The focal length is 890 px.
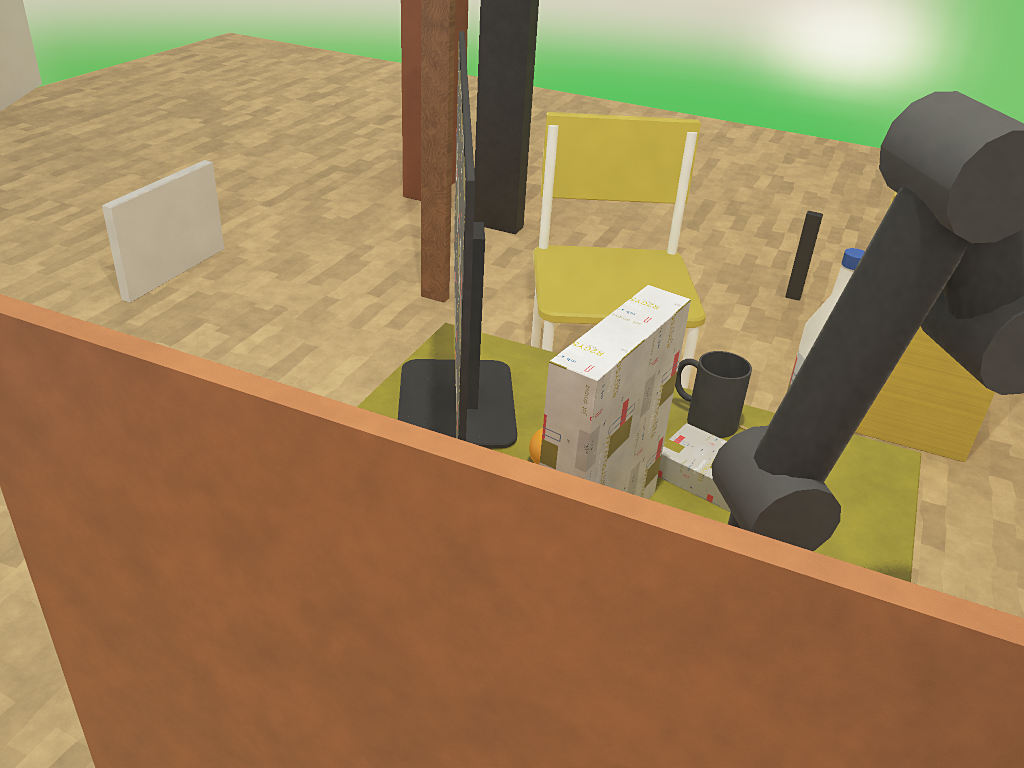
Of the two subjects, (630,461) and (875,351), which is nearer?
(875,351)

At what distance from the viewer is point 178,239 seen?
326.3 centimetres

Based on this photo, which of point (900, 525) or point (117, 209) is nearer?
point (900, 525)

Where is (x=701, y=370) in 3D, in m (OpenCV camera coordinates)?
(0.268, -0.019, 1.266)

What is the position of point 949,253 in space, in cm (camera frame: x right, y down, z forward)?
(35.9, -10.7, 73.5)

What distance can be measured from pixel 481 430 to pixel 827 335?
1.885 feet

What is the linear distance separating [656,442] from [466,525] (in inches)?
23.50

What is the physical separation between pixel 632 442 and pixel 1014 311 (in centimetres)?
41.8

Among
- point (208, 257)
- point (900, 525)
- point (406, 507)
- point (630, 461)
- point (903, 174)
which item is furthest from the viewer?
point (208, 257)

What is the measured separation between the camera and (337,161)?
4396 mm

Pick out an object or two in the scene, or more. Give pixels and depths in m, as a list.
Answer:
- box (616,394): 0.934 m
- monitor (438,375): 1.378 m

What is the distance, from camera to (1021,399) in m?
2.936

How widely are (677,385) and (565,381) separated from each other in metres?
0.480

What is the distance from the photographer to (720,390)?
4.119 feet

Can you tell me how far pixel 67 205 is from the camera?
378.2cm

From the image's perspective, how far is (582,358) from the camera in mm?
907

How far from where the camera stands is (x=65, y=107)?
15.886 ft

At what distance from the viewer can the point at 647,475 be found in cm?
113.3
